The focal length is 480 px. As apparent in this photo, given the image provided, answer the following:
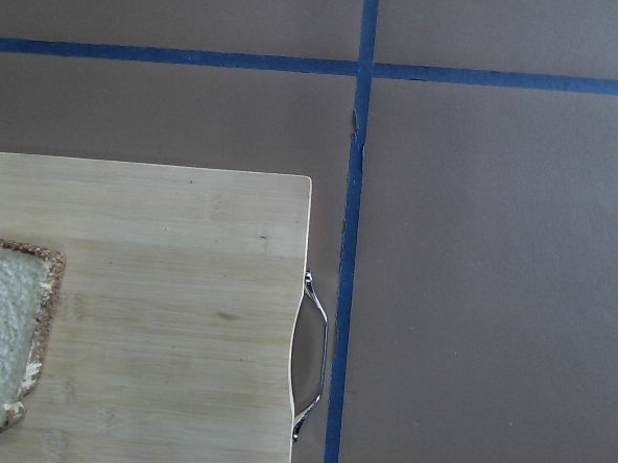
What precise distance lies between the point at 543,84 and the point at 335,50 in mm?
146

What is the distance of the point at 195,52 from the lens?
1.124 ft

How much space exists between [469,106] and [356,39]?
9.2 centimetres

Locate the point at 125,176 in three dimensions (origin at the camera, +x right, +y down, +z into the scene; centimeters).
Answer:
(-12.6, -3.8, 33.0)

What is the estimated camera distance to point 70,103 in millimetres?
344

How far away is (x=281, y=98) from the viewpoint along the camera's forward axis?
0.341 metres

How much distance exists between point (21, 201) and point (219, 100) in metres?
0.154

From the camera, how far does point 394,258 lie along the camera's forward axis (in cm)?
33.8

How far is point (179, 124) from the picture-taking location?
34.2cm

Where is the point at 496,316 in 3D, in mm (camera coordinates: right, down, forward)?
(130, 59, 336)

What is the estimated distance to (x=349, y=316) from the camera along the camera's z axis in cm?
33.7

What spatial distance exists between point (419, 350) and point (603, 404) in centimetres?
13.2

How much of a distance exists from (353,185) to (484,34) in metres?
0.139

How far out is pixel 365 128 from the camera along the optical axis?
1.112ft

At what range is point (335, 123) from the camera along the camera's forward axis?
13.37 inches

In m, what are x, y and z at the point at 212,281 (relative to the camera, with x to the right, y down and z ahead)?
(-0.066, 0.034, 0.328)

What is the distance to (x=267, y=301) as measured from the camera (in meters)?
0.328

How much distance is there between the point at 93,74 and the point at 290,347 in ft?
0.785
